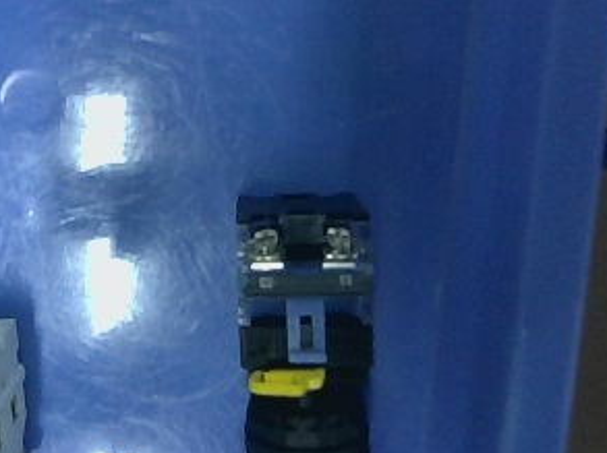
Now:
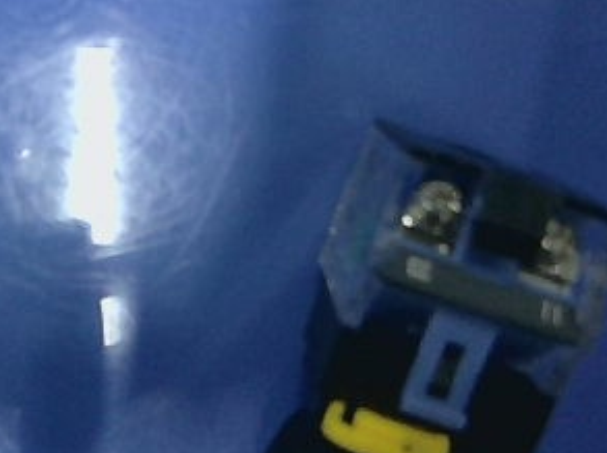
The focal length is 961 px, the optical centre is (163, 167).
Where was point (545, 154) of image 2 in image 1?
[349, 193]
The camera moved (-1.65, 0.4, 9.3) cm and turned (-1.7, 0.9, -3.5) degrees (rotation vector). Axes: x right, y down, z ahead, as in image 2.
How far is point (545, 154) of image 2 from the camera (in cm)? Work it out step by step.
Same point in image 1: (349, 193)
Lens distortion: small
With the camera's turn undone = (349, 193) rotated by (1.7, -0.9, 3.5) degrees = (332, 175)
Parallax in x = 332 - 545 = -213 px
Pixels from centre = 332 - 163 = 169 px
Depth = (focal length × move right - pixels from centre × move ahead) / parallax = (961 × (-1.65) - 169 × 9.3) / (-213) = (-1585.65 - 1571.7) / (-213) = -3157.35 / (-213) = 14.8 cm
